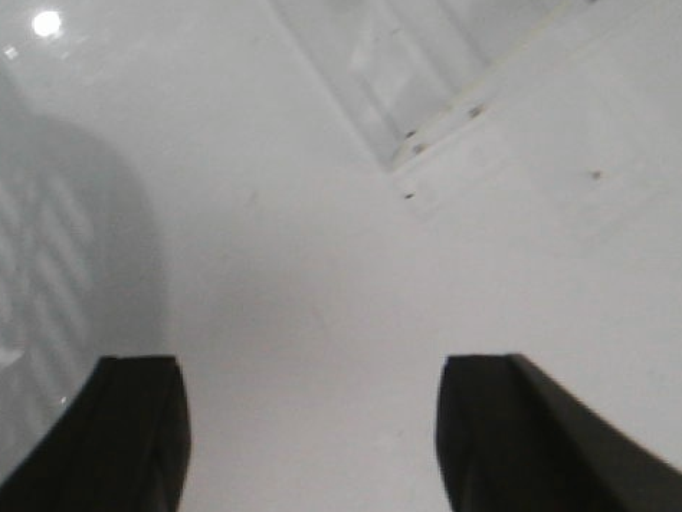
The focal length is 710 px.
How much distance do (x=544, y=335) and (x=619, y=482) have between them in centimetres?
24.6

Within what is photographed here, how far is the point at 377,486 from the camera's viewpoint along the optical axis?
11.78 inches

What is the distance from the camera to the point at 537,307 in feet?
1.06

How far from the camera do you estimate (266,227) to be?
0.31 meters

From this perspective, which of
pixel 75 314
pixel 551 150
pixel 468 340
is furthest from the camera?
pixel 551 150

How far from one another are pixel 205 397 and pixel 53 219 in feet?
0.33

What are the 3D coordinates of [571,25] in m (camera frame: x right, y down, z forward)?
(0.113, -0.114, 0.354)

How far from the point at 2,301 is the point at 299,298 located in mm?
126

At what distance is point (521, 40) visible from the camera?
0.35 m

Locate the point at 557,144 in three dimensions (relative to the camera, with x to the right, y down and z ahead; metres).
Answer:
(0.102, -0.053, 0.340)

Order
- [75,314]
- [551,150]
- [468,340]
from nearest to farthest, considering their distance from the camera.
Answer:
1. [75,314]
2. [468,340]
3. [551,150]

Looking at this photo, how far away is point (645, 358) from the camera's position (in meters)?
0.33

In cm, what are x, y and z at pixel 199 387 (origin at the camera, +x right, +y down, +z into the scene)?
(-5.9, 5.5, 29.7)

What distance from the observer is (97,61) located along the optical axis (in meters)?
0.32

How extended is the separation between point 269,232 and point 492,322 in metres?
0.11

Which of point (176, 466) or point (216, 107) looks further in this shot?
point (216, 107)

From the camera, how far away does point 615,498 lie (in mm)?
79

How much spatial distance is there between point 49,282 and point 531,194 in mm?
218

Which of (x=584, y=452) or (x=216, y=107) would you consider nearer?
(x=584, y=452)

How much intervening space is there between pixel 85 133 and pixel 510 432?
26.6 centimetres

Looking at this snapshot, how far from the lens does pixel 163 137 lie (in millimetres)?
316

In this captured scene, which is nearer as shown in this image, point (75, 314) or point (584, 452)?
point (584, 452)

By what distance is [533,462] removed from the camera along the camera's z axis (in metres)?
0.09
